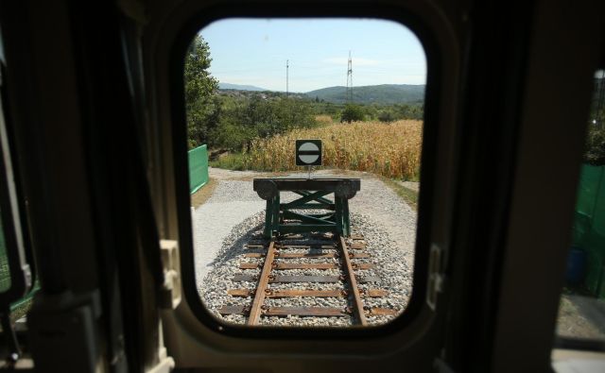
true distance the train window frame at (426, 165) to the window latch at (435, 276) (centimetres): 24.7
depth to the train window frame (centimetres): 106.2
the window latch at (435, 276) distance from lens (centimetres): 105.5
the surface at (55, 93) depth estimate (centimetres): 94.0
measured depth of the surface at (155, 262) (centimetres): 100.0
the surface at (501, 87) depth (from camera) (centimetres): 91.0
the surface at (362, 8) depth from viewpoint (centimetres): 103.4
